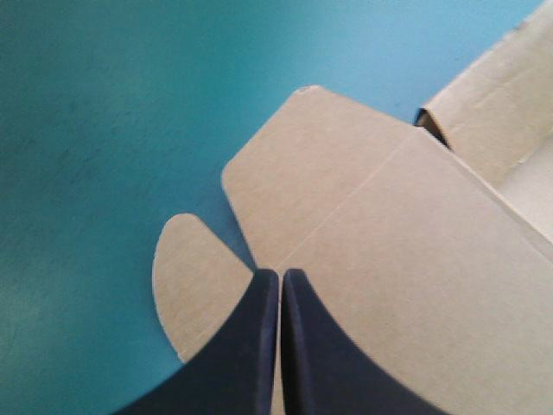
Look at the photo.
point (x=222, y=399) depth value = 62 millimeters
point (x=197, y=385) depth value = 66 millimeters
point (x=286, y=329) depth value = 96 millimeters
